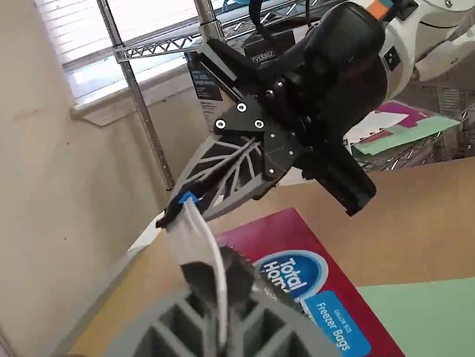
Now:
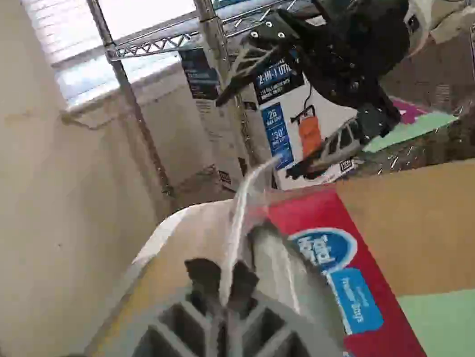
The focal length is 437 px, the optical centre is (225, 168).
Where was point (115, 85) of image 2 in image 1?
[123, 85]
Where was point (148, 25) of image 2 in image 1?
[157, 27]
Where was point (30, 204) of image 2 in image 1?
[38, 198]
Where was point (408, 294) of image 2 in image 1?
[375, 284]
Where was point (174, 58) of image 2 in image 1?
[181, 60]
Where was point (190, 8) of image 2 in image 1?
[194, 12]
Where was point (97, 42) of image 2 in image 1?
[106, 43]
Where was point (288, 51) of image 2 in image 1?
moved
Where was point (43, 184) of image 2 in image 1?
[51, 179]
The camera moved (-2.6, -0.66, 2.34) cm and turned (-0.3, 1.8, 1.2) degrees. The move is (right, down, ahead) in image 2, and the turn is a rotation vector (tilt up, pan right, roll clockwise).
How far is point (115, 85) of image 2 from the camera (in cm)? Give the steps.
In image 1: (123, 85)
Lens distortion: small
Without the rotation = (123, 85) rotated by (0.3, -1.8, -1.2) degrees = (107, 84)
Shift in x = 107 − 115 = -8 px, too small to triangulate
Estimated depth ≈ 103.9 cm
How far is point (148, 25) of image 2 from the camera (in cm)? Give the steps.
In image 1: (157, 27)
Lens distortion: small
Without the rotation = (157, 27) rotated by (0.3, -1.8, -1.2) degrees = (140, 25)
Shift in x = 140 − 148 = -8 px, too small to triangulate
Estimated depth ≈ 118.4 cm
